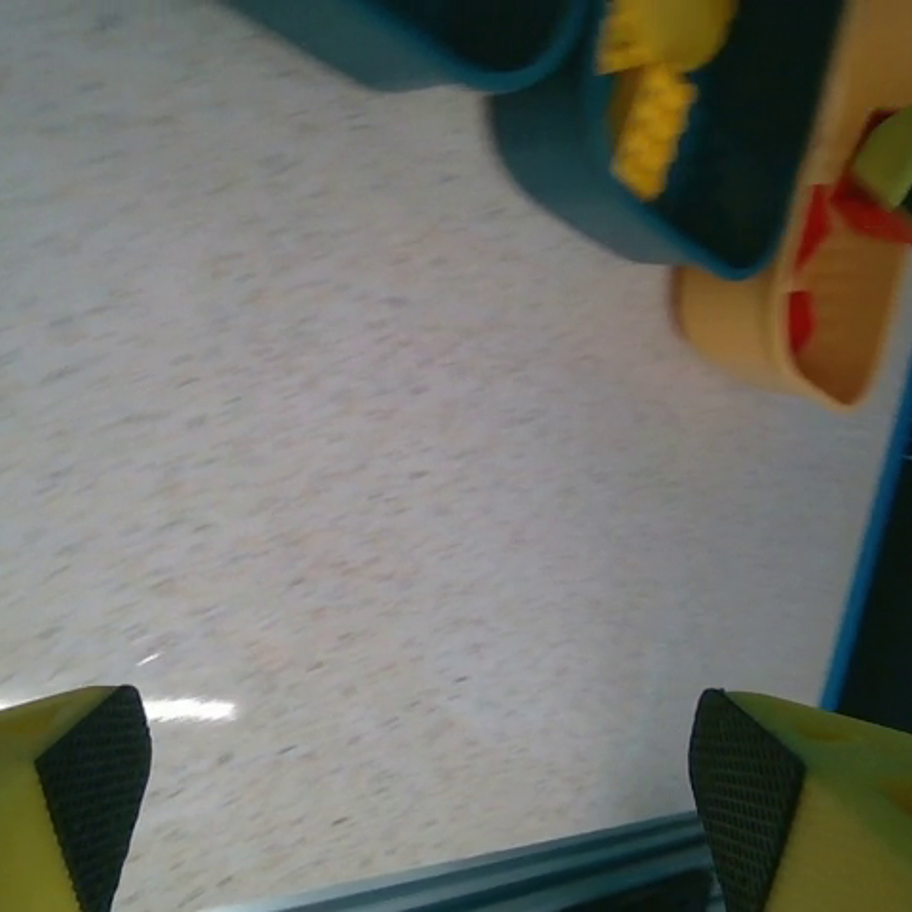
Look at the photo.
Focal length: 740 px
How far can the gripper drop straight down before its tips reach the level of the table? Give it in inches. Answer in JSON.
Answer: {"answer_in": 7.0}
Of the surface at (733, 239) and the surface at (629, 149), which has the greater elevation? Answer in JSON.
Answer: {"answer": "surface at (733, 239)"}
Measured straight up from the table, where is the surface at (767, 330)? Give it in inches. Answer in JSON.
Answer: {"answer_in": 2.5}
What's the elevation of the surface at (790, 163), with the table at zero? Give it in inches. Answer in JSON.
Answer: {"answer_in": 2.5}
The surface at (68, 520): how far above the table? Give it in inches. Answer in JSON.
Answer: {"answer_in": 0.0}
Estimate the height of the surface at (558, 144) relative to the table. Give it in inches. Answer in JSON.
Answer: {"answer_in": 1.8}
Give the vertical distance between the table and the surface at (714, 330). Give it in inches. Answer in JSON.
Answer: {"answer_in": 1.3}
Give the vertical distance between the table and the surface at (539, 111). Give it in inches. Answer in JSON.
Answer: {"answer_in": 1.5}
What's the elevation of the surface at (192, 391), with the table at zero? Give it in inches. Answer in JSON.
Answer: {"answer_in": 0.0}
